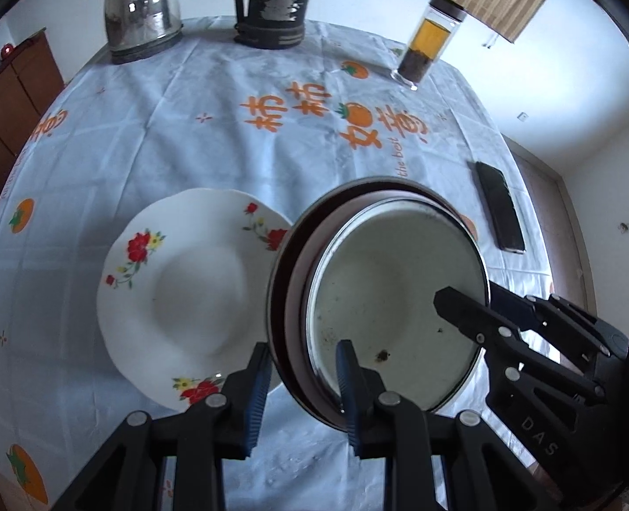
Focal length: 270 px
What distance separates the point at column 141, row 328 from the camera? No need to be exact. 18 cm
Tell me the distance from the camera to the point at column 320, row 505. No need to be exact. 17 cm
Say the depth of the point at column 271, row 94. No need to be exact. 33 cm
